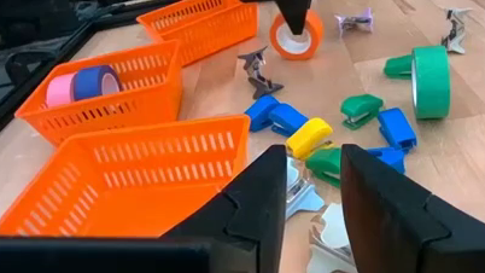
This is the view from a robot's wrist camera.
- side shift to align with the orange basket seen at x=146, y=67: left: 16.3 cm
